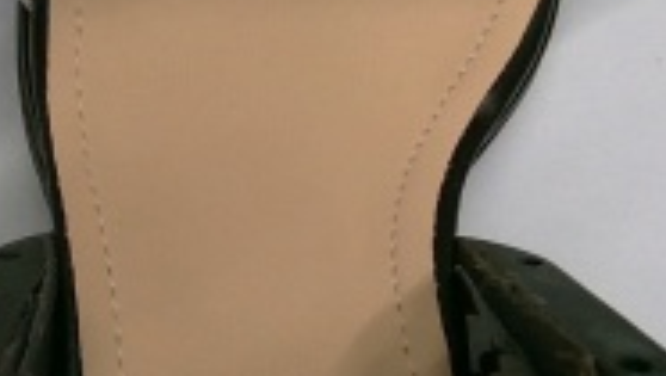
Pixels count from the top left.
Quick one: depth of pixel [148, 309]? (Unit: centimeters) Around 8.5 cm.
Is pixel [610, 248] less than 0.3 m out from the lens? yes
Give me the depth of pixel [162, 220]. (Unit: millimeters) Roughly 90 mm.
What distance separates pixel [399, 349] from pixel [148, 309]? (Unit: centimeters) Just about 2.9 cm.
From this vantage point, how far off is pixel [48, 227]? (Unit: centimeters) I'd say 11.6 cm.
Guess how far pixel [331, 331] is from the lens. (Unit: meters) Roughly 0.088 m from the viewpoint.
